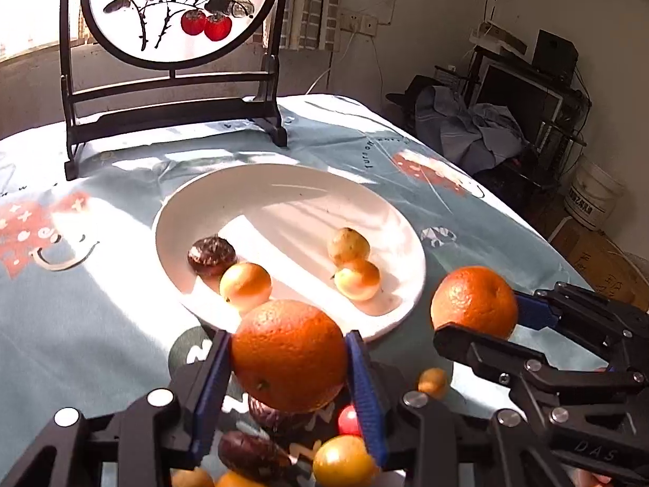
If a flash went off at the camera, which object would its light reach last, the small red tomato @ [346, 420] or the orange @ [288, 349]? the small red tomato
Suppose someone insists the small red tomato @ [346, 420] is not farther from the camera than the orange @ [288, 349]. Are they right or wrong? wrong
